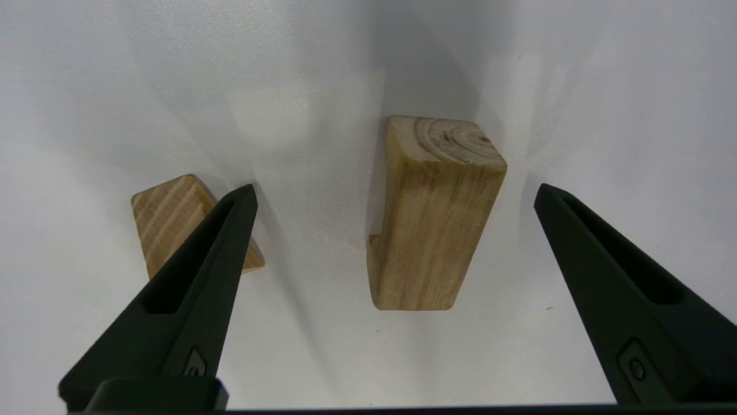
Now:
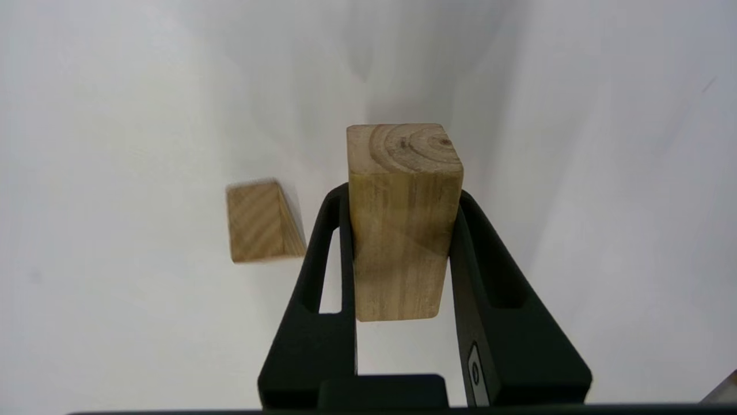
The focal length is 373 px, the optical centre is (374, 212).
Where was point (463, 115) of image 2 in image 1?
[425, 29]
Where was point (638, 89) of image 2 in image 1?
out of view
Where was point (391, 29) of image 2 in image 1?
out of view
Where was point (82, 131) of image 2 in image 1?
out of view
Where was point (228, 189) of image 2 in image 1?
[134, 199]
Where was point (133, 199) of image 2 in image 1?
[17, 234]
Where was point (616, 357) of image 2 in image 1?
hidden
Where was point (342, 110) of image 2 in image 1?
[254, 54]
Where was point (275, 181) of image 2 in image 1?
[194, 174]
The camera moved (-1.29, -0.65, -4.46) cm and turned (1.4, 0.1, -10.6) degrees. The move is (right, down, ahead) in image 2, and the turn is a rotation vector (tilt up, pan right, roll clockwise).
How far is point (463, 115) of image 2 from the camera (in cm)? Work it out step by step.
Match in image 1: (425, 29)
Lens distortion: small
Corrected for the turn = (425, 29) rotated by (-1.4, -0.1, 10.6) degrees = (455, 52)
Disparity in y = 52 − 115 = -63 px
Pixels from centre = 52 − 212 = -160 px
Depth = (focal length × move down − pixels from centre × move ahead) / disparity = (373 × (-0.65) − (-160) × (-4.46)) / (-63) = (-242.45 − 713.6) / (-63) = -956.05 / (-63) = 15.2 cm
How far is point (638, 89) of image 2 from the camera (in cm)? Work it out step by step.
Match in image 1: out of view, so can't triangulate
Depth by eye ≈ 14.5 cm
